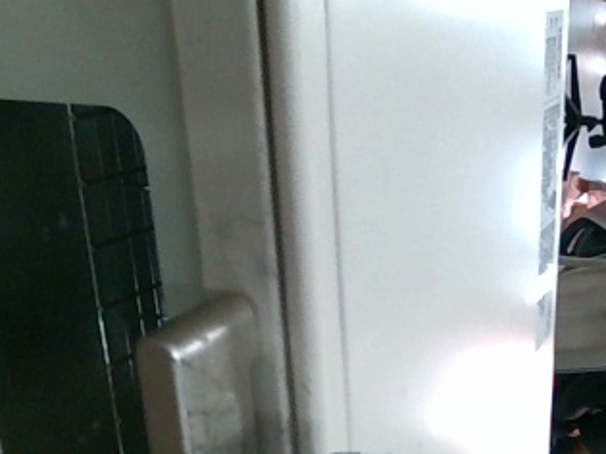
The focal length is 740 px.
Of pixel (324, 187) and pixel (10, 199), the shallower in depth is pixel (324, 187).
Of pixel (25, 160) and pixel (299, 124), the shallower in depth is pixel (299, 124).
Of pixel (453, 87) and pixel (324, 208), the shallower in depth is pixel (324, 208).
